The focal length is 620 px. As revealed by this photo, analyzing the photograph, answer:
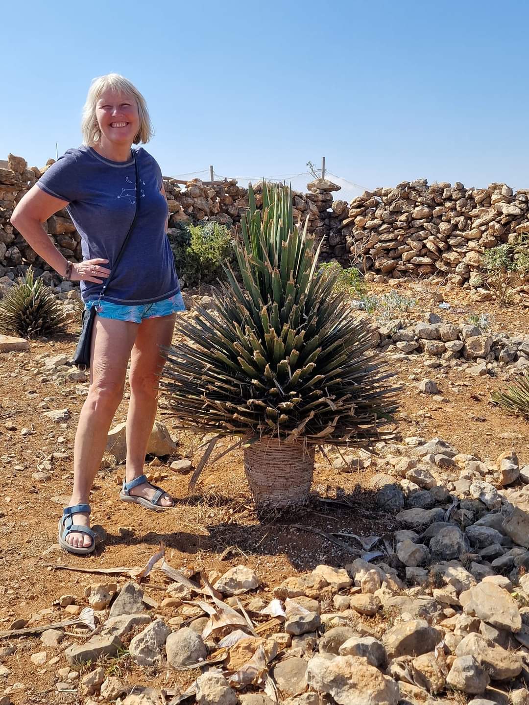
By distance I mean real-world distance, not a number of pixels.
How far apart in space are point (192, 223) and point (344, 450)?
935cm

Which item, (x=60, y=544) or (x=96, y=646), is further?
(x=60, y=544)

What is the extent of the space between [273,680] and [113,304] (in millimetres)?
1779

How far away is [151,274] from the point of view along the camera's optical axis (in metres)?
3.03

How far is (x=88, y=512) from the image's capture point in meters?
2.95

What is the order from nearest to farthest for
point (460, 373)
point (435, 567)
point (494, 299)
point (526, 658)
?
point (526, 658)
point (435, 567)
point (460, 373)
point (494, 299)

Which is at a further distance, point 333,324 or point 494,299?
point 494,299

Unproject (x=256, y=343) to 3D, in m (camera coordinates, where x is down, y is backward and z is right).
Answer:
(-0.04, -2.65, -0.03)

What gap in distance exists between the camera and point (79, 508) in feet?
9.59

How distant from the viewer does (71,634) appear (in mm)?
2297

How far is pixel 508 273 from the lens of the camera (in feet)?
35.7

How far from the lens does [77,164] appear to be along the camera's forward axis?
2850 mm

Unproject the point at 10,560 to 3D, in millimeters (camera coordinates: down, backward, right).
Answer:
(949, -2828, -1159)

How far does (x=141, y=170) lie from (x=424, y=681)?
2.49 metres

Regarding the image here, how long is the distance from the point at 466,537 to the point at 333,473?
970mm

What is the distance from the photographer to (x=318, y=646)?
7.06 feet

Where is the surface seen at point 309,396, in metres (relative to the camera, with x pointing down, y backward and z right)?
(0.19, -2.68, 0.19)

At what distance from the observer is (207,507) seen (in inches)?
126

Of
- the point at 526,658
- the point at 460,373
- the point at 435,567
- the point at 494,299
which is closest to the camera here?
the point at 526,658

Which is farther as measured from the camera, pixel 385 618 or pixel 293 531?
pixel 293 531

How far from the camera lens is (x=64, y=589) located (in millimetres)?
2598

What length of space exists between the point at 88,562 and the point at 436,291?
899 centimetres

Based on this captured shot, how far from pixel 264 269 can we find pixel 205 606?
145 cm
